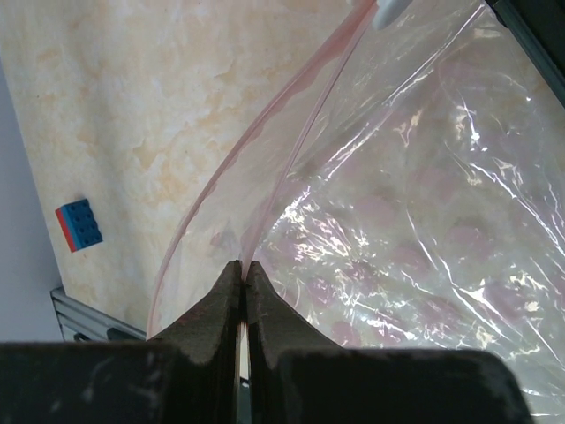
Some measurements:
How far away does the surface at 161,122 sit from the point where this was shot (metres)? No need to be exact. 0.37 metres
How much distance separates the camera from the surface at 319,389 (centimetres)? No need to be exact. 3 centimetres
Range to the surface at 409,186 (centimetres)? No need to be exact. 25 centimetres
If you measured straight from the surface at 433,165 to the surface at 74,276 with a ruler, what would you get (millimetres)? 585 millimetres
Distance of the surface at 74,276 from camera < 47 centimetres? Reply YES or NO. NO
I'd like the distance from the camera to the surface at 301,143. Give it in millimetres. 289 millimetres
